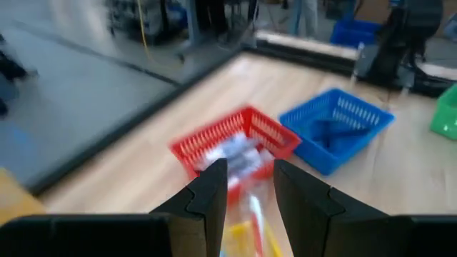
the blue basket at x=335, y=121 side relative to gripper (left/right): right
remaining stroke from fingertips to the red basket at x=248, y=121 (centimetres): 26.8
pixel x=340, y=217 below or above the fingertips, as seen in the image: below
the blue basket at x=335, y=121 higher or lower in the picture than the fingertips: higher
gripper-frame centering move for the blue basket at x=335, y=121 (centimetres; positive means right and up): [17.6, -6.9]
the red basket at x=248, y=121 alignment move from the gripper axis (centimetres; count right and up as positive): [1.8, -6.0]
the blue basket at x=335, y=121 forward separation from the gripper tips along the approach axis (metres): 0.294
